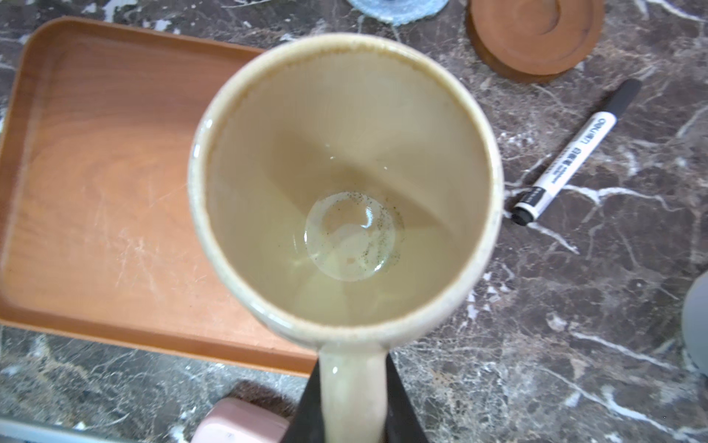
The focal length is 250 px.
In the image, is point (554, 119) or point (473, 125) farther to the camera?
point (554, 119)

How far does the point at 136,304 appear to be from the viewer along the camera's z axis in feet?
0.627

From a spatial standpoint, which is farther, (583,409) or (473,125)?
(583,409)

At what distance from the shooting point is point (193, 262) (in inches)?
7.62

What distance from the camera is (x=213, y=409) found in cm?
17.3

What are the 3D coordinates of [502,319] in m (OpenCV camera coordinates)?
(0.121, 0.073, 0.198)

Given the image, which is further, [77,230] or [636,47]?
[636,47]

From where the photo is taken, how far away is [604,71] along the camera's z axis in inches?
8.34

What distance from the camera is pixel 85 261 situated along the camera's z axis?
0.631ft

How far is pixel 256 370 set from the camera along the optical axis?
19.3 cm

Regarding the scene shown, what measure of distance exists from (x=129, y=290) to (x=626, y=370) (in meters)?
0.396

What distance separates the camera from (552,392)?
0.641 ft

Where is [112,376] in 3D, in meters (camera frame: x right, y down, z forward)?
(-0.184, 0.111, 0.191)

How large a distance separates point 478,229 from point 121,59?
28.9cm

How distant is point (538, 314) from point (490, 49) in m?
0.203

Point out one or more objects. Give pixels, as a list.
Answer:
- beige mug (344, 184)

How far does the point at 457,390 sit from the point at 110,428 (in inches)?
10.53

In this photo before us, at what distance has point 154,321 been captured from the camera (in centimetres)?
19.0
